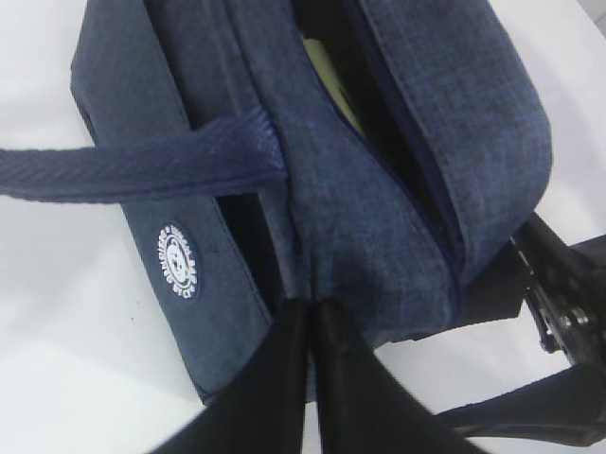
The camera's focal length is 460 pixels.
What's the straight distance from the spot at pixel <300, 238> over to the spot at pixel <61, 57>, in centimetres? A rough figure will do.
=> 25 cm
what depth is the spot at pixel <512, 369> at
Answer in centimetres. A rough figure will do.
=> 29 cm
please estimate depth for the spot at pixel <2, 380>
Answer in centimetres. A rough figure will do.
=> 20 cm
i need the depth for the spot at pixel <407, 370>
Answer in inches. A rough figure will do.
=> 10 in
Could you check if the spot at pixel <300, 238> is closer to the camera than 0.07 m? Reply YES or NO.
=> NO
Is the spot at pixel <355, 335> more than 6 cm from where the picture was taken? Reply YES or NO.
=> YES
